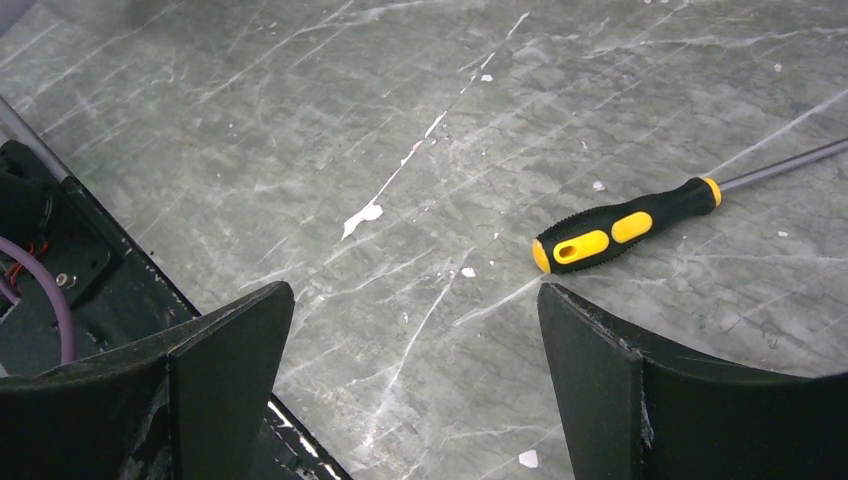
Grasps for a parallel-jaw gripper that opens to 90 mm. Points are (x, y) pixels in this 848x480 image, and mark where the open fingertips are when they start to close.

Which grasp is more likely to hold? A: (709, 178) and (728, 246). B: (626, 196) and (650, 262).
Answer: B

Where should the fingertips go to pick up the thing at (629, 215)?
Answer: [[604, 194], [641, 272]]

